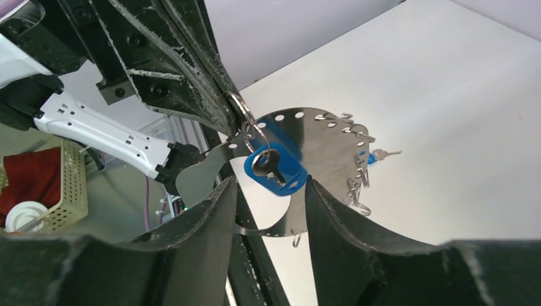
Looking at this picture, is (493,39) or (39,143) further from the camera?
(39,143)

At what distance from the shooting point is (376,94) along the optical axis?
62.3 cm

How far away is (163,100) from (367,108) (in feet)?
1.736

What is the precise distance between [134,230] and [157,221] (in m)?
0.055

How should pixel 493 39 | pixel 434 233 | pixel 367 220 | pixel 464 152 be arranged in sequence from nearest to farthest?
pixel 367 220 < pixel 434 233 < pixel 464 152 < pixel 493 39

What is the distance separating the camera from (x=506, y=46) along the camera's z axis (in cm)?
59.4

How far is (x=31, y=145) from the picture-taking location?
30.65 inches

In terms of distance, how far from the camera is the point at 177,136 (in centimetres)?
73.6

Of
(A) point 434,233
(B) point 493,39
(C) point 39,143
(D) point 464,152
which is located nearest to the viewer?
(A) point 434,233

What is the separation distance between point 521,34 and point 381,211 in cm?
52.3

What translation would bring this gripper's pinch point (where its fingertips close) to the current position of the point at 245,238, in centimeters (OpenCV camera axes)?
(-5.2, 14.8, 38.2)

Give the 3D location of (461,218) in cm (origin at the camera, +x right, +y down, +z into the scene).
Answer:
(30.5, 10.6, 44.0)

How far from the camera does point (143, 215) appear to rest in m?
0.624

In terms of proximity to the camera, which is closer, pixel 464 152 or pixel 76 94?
pixel 464 152

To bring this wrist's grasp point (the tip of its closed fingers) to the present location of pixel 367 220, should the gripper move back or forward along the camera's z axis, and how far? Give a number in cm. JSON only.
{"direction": "back", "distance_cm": 6.0}

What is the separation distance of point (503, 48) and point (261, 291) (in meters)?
0.712

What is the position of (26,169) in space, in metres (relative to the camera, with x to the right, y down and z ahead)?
(-0.654, 0.043, 0.723)

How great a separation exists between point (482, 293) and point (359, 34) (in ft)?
2.715

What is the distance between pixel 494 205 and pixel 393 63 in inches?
14.95

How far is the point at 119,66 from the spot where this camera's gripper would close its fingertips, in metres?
0.119

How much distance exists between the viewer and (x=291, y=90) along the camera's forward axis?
0.709 m

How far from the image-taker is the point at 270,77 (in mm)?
762

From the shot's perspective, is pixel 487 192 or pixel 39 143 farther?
pixel 39 143

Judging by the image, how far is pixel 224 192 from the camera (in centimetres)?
11.9

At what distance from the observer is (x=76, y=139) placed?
0.442 m

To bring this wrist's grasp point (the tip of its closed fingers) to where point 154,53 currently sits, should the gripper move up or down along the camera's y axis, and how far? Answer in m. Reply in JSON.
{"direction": "up", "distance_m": 0.072}

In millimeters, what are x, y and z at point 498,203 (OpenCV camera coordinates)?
(362, 81, 436)
